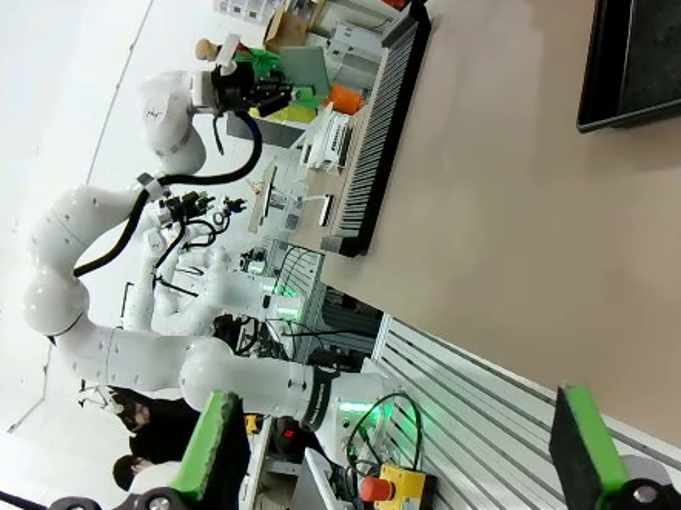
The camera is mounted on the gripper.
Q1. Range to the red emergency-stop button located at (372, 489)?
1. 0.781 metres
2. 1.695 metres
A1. 1. 0.781 metres

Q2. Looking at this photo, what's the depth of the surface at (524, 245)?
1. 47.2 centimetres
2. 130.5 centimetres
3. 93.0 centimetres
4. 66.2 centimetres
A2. 1. 47.2 centimetres

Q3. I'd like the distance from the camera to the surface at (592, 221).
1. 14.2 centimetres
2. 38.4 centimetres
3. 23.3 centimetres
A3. 2. 38.4 centimetres

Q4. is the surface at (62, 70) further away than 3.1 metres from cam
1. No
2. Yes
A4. 2. Yes

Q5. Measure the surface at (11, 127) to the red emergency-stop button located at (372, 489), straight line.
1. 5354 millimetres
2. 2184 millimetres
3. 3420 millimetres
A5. 1. 5354 millimetres

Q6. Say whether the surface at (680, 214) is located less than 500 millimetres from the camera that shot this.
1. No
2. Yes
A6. 2. Yes

